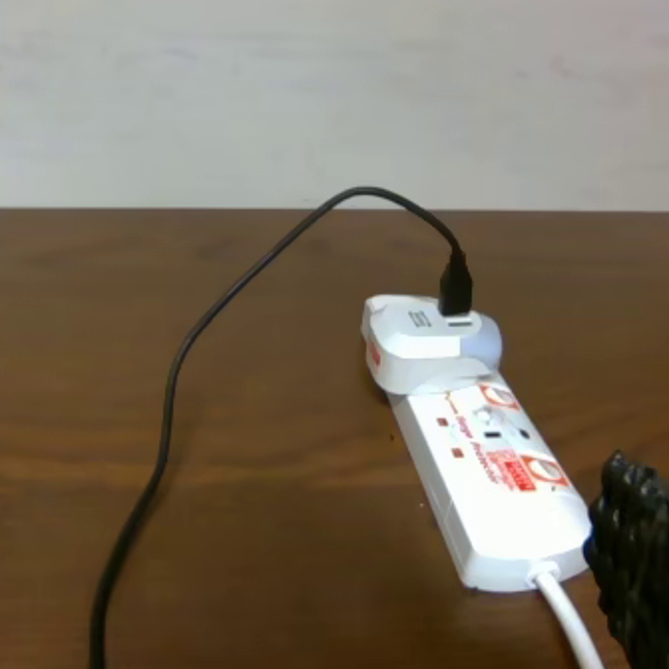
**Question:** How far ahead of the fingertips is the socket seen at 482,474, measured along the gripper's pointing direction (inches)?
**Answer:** 6.5 in

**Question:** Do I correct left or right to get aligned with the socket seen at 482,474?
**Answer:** right

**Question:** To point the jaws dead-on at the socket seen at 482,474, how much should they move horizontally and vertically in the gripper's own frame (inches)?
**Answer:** 4.1 in right, 4.8 in down

